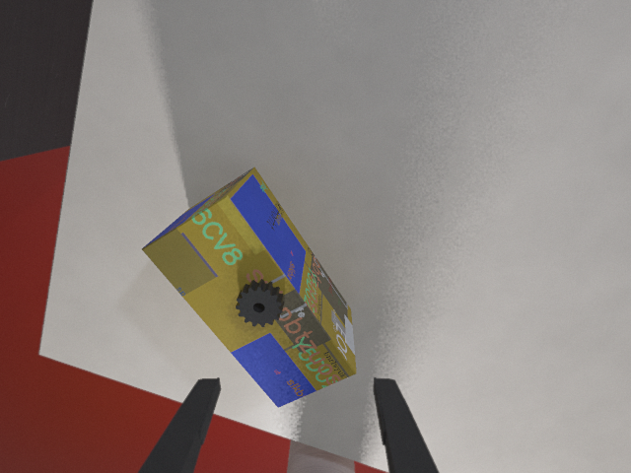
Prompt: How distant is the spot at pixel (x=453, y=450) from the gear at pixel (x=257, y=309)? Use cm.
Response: 30.5 cm

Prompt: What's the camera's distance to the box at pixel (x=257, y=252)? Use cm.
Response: 21.4 cm

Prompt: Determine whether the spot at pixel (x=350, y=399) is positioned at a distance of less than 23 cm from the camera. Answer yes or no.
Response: no

